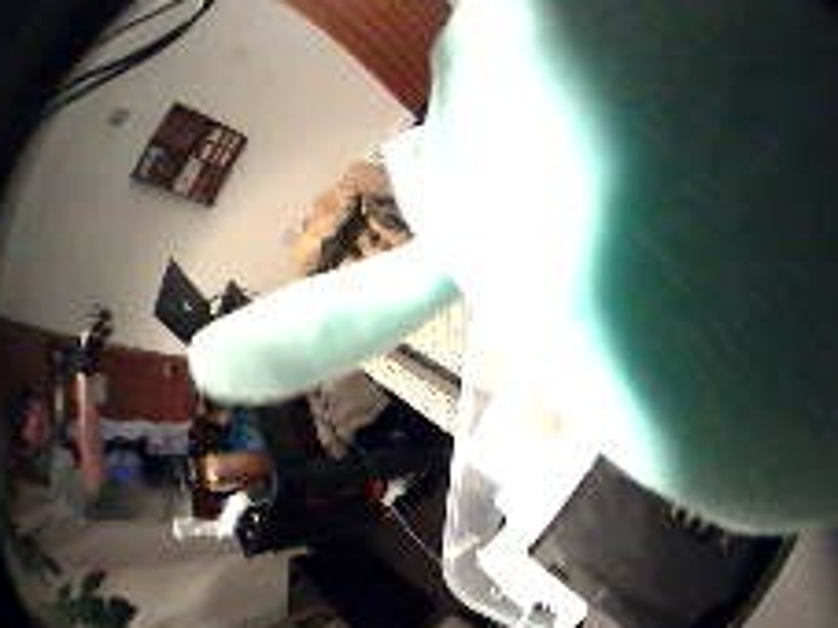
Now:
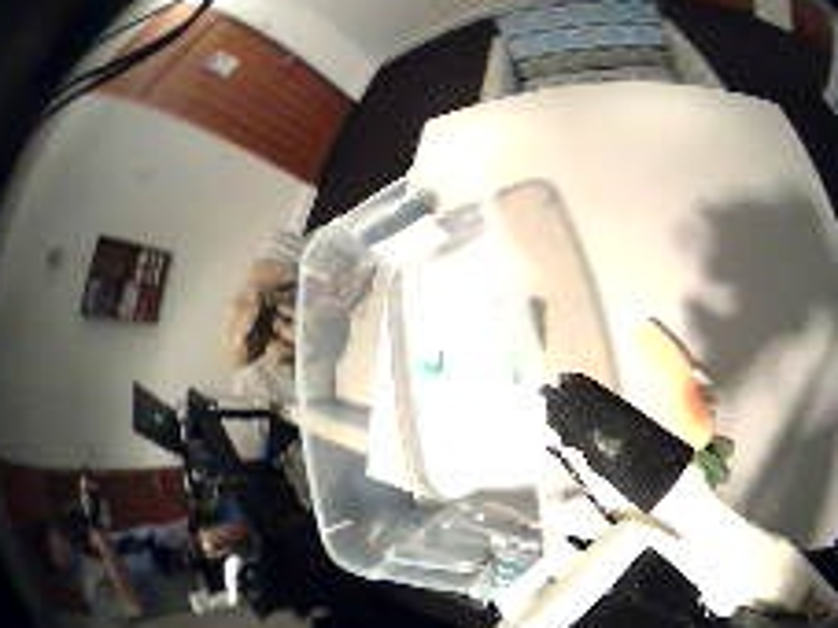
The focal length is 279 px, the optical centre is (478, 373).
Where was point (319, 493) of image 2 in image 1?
[461, 504]
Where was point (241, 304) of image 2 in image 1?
[325, 206]
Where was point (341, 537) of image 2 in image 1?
[466, 561]
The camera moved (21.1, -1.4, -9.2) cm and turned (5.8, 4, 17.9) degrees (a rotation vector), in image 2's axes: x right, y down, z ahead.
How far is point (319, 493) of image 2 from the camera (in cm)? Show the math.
In image 1: (461, 504)
Lens distortion: too large to triangulate
Depth by eye ≈ 30.8 cm
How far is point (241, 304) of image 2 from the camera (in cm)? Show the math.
In image 1: (325, 206)
Lens distortion: too large to triangulate
Depth by eye ≈ 76.0 cm
